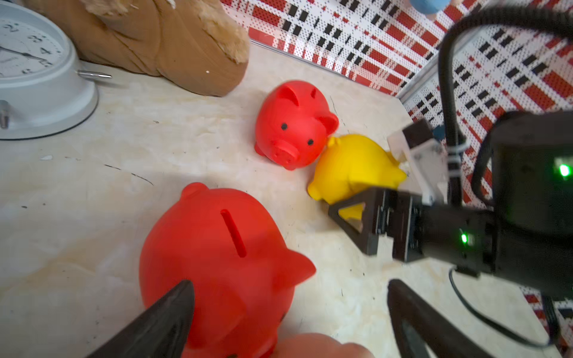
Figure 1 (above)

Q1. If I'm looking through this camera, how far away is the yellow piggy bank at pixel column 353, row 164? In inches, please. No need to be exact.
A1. 10 inches

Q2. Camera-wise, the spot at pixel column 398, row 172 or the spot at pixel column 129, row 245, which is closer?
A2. the spot at pixel column 129, row 245

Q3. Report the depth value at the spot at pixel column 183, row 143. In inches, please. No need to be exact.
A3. 10 inches

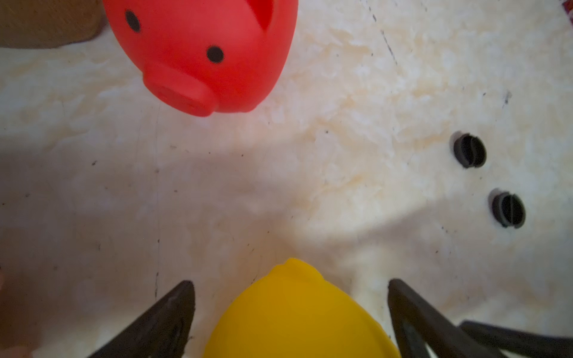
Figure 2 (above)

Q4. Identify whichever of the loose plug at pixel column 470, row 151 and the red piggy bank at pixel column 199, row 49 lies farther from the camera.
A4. the loose plug

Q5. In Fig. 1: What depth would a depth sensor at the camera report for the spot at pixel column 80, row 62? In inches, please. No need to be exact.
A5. 8 inches

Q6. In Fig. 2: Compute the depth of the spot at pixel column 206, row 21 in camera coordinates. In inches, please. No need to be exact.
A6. 3 inches

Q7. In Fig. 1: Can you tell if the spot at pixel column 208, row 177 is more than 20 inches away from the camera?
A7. nope

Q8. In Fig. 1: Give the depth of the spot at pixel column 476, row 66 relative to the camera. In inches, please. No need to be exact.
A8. 24 inches

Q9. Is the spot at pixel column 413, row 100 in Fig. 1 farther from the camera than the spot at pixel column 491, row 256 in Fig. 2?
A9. yep

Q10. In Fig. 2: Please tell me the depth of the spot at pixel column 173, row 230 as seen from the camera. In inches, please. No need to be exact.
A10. 6 inches

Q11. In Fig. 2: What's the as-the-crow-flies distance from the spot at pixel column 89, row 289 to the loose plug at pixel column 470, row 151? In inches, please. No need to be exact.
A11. 14 inches

